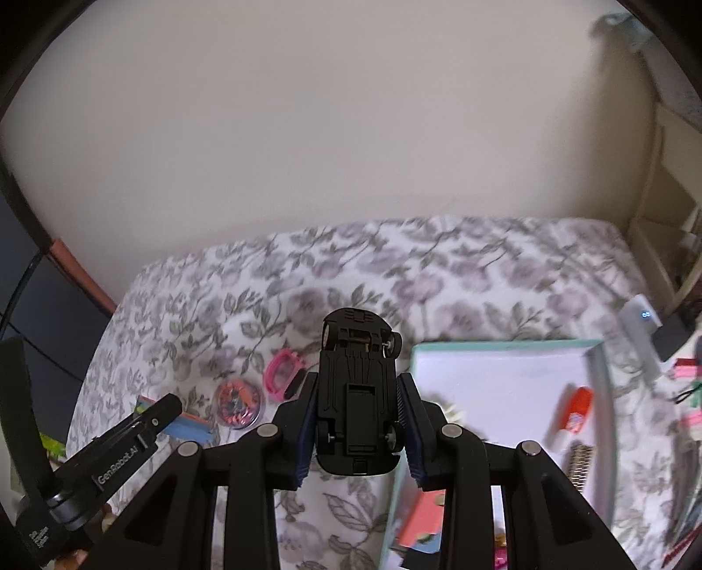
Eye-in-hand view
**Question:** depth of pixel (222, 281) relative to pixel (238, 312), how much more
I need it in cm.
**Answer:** 7 cm.

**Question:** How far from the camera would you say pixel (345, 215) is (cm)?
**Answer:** 48 cm.

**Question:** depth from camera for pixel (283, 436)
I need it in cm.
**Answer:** 8 cm.

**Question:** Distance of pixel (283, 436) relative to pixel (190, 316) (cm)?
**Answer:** 49 cm.

